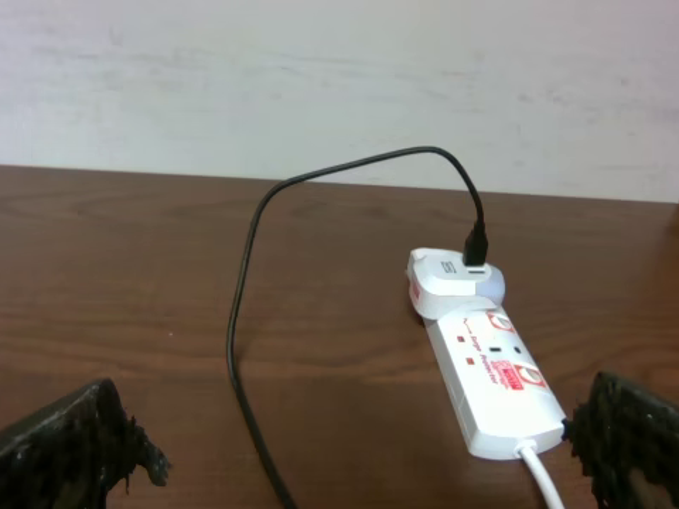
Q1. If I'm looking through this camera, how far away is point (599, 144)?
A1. 24.3 in.

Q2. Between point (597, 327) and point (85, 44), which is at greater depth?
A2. Point (85, 44).

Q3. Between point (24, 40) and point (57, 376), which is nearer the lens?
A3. Point (57, 376).

